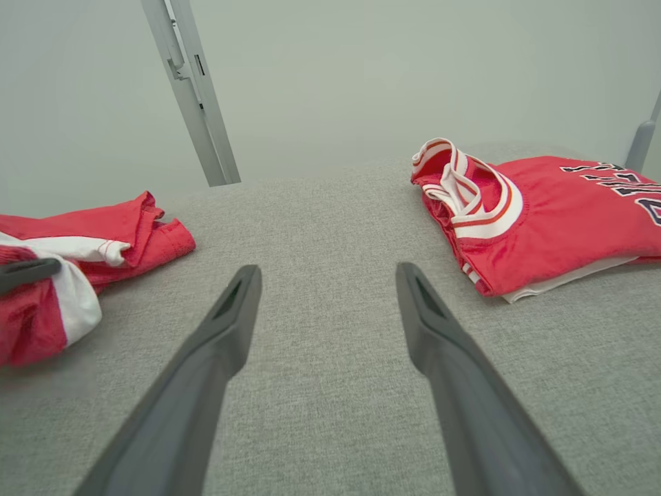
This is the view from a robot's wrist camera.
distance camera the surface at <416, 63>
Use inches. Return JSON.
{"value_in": 26}
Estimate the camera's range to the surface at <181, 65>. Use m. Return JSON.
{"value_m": 0.62}
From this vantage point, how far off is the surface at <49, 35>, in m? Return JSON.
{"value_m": 0.57}
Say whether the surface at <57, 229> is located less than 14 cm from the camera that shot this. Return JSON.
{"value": false}
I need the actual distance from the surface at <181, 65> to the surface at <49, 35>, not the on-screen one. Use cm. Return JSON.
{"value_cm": 24}
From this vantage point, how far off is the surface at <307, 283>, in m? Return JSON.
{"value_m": 0.26}
